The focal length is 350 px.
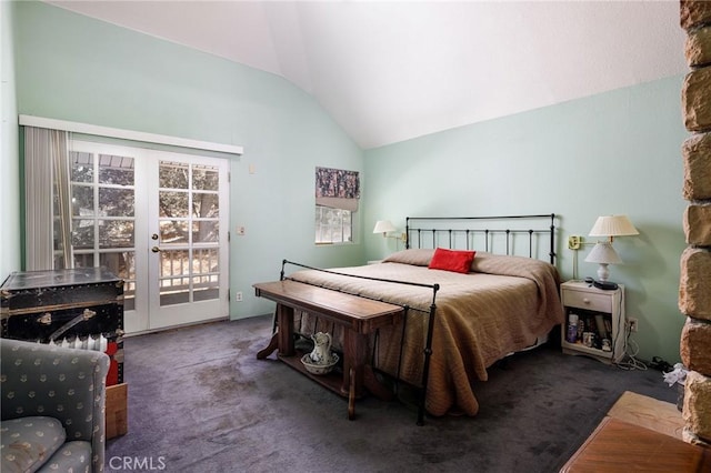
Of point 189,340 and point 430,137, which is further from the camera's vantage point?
point 430,137

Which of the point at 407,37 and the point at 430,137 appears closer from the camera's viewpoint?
the point at 407,37

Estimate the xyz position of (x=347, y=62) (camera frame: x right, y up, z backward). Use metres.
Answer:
(-0.10, 2.02, -4.03)

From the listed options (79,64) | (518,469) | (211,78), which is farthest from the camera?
(211,78)

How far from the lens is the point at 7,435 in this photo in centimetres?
105

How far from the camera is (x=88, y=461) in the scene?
114 cm

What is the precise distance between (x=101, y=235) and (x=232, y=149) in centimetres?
155

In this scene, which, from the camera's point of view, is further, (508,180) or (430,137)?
(430,137)

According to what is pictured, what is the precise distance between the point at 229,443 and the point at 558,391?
2.08 m

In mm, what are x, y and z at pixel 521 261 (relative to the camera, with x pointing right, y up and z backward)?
(1514, -228, -3154)

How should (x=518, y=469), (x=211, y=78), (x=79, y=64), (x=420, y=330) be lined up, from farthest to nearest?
(x=211, y=78) → (x=79, y=64) → (x=420, y=330) → (x=518, y=469)

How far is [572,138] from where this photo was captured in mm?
3199

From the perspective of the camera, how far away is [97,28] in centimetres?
321

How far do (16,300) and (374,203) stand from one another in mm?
4072

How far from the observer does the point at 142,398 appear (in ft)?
7.30

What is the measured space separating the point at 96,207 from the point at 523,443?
12.5 feet

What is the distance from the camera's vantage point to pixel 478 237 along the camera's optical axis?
3.94 metres

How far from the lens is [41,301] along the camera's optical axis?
5.96 ft

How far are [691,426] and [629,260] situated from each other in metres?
2.86

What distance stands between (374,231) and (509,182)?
1775 millimetres

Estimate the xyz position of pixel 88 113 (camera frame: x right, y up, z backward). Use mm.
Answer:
(-2441, 1121, -3162)

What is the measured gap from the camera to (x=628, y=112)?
114 inches

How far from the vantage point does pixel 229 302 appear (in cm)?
402
